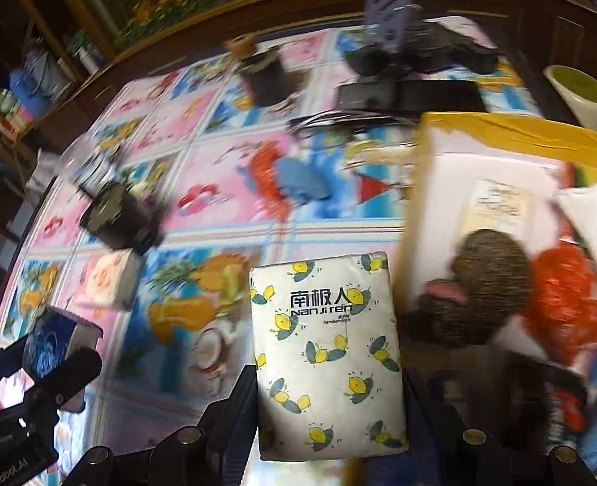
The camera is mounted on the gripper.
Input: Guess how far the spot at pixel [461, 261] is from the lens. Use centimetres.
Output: ~15.9 cm
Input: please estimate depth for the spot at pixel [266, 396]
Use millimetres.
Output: ~102 mm
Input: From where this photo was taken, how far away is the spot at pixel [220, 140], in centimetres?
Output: ~36.7 cm
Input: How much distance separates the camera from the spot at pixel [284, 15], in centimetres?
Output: ~102.1 cm
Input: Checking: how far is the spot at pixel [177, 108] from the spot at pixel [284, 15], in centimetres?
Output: ~86.7 cm
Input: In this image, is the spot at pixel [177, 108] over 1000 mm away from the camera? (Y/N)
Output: N
